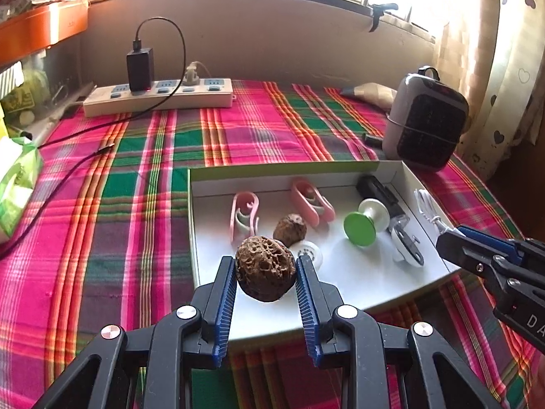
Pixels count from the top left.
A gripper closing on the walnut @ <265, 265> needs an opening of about 2.5 cm.
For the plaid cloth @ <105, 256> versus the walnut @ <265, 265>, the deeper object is the plaid cloth.
